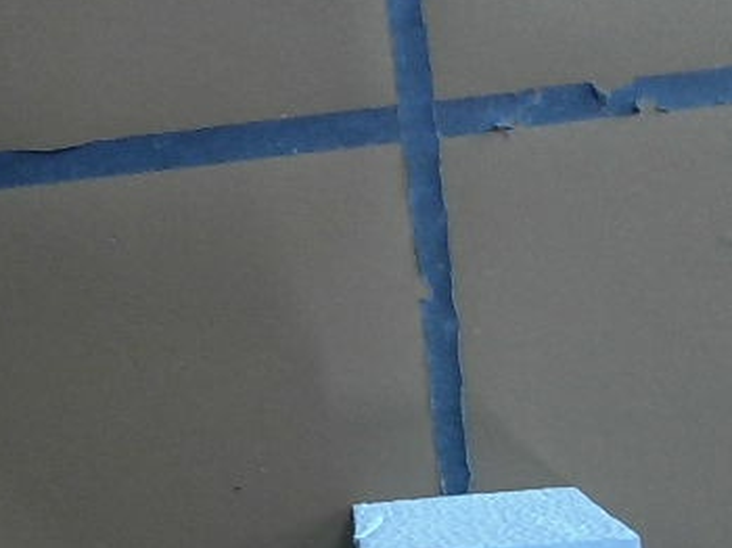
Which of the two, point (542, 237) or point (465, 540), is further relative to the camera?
point (542, 237)

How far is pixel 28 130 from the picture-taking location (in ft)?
0.844

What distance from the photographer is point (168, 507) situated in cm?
25.6

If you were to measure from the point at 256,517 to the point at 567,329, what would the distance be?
0.098 metres

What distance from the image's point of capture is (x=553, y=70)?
264 mm

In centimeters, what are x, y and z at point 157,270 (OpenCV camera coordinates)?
(-5.5, -0.1, 25.8)

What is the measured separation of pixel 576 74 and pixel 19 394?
0.170m

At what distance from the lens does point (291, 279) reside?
25.9 cm

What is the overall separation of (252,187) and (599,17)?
10.2 cm

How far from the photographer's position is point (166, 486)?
10.08 inches

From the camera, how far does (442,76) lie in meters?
0.262

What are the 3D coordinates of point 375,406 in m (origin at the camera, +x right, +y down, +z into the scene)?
(0.003, 0.036, 0.259)

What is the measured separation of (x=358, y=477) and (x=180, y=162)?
9.6 centimetres

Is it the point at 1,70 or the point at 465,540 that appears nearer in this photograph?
the point at 465,540

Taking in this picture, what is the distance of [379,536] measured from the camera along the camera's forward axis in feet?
0.706

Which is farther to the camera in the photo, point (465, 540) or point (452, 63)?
point (452, 63)

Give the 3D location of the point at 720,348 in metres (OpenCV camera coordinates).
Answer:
(0.096, 0.020, 0.264)

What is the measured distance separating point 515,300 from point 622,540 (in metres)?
0.080

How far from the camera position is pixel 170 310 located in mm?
257

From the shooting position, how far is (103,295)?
25.7cm
